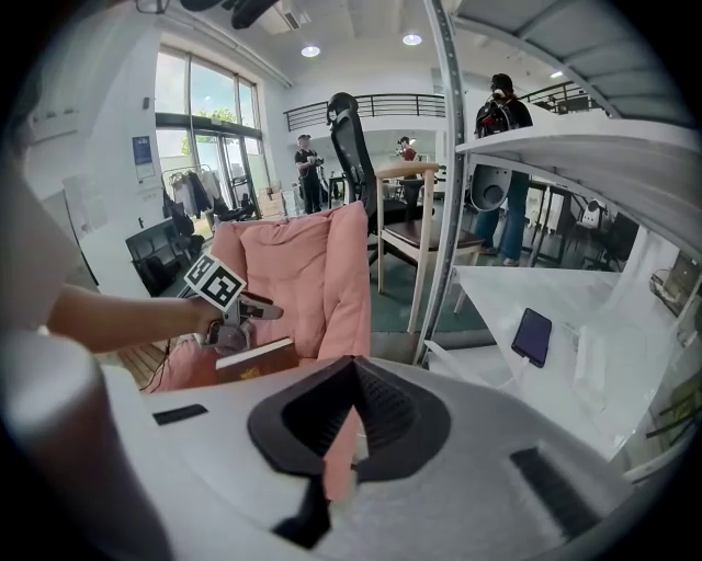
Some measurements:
- For the wooden chair at (411, 224) and point (440, 338), whose distance to the camera is larger?
- the wooden chair at (411, 224)
- For this image, is the camera closer to point (230, 209) or not, when compared with point (251, 260)?
- no
- Which object has the greater depth, point (203, 222) or point (375, 194)?
- point (203, 222)
